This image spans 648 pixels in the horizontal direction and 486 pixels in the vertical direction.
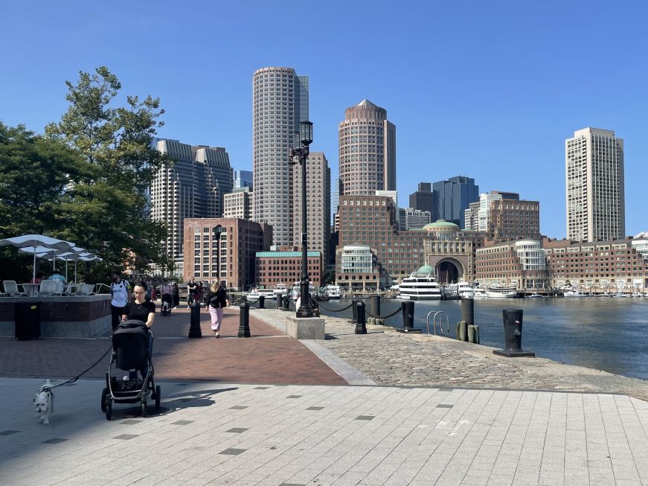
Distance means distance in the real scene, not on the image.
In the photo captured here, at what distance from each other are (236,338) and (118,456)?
533 inches

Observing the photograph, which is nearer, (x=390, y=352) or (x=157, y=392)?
(x=157, y=392)

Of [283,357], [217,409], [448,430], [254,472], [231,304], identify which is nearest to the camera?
[254,472]

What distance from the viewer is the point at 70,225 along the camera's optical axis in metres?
32.9

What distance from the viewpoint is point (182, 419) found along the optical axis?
8.34 meters

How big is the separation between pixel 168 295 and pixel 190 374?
20232 millimetres

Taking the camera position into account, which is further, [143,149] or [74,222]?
[143,149]

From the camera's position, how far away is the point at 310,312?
2081 cm

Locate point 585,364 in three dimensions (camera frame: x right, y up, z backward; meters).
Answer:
(13.97, -6.49, -31.92)

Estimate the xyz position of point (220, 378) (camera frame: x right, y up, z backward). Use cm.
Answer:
(-206, -270, -1191)

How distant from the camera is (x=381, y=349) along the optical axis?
56.5 ft

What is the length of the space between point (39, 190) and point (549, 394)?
3103cm

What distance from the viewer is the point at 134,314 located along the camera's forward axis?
30.9 feet

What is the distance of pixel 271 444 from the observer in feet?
22.8

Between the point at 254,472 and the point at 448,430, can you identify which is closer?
the point at 254,472

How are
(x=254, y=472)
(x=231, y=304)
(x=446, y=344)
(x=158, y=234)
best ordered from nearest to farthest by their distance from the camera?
(x=254, y=472)
(x=446, y=344)
(x=158, y=234)
(x=231, y=304)

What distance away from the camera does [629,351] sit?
3822 centimetres

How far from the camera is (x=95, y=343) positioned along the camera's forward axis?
59.5ft

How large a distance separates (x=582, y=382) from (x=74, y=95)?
40.6 metres

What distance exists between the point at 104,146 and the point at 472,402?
38.7m

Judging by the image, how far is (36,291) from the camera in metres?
21.5

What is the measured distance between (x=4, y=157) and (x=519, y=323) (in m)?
28.1

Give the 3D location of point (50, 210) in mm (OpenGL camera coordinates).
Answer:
(-15010, 1754, -32719)
